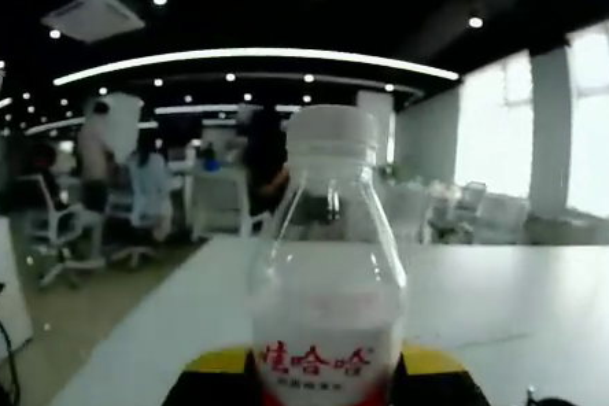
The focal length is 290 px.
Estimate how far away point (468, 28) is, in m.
2.66
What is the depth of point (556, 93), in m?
1.95
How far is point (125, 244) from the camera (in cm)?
228.1
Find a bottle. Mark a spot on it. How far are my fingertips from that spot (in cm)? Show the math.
Where the fingertips would meet: pixel (315, 335), depth ≈ 12.4 cm
Bottle: pixel (327, 279), depth ≈ 7.9 cm
Ahead = object depth - fingertip depth = 7.9 - 12.4 = -4.5 cm
Right of the fingertips ≈ 0.4 cm
Down from the fingertips ≈ -3.5 cm
Total distance = √(ahead² + right² + down²) = √((-4.5)² + 0.4² + (-3.5)²) = 5.7 cm
